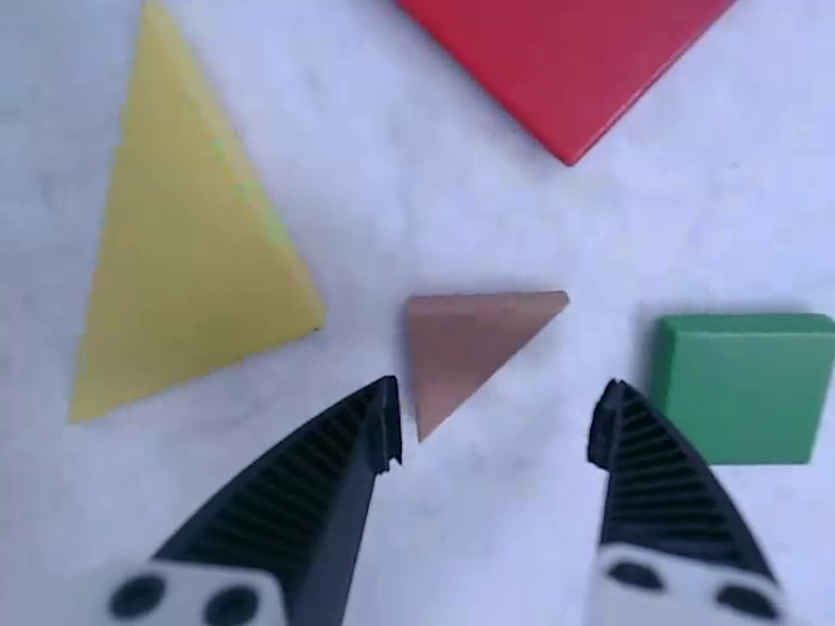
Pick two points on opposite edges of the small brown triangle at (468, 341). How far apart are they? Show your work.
True size ≈ 2.3 cm
Endpoints: (425, 294), (496, 371)
Size in pixels = sqrt((496 - 425)^2 + (371 - 294)^2) = 105 px
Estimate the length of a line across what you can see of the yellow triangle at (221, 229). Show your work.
True size ≈ 4.0 cm
Endpoints: (106, 209), (292, 242)
Size in pixels = sqrt((292 - 106)^2 + (242 - 209)^2) = 189 px
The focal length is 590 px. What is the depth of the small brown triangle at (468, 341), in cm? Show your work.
Depth = focal length * true size / size in pixels = 590 * 2.3 / 105 = 12.9 cm
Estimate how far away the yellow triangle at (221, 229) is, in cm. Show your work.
Depth = focal length * true size / size in pixels = 590 * 4.0 / 189 = 12.5 cm
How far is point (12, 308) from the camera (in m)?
0.137
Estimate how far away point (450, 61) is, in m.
0.110
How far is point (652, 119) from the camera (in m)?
0.112
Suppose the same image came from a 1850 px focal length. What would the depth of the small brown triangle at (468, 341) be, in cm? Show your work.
Depth = focal length * true size / size in pixels = 1850 * 2.3 / 105 = 40.5 cm
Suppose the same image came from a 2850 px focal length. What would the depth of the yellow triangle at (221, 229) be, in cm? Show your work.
Depth = focal length * true size / size in pixels = 2850 * 4.0 / 189 = 60.3 cm
